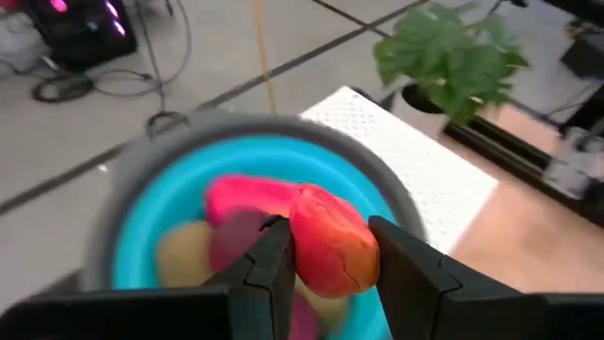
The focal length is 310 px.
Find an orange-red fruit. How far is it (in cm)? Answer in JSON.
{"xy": [336, 246], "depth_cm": 8.9}
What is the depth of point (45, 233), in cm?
123.7
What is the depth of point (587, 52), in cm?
225.2
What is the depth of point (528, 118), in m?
0.596
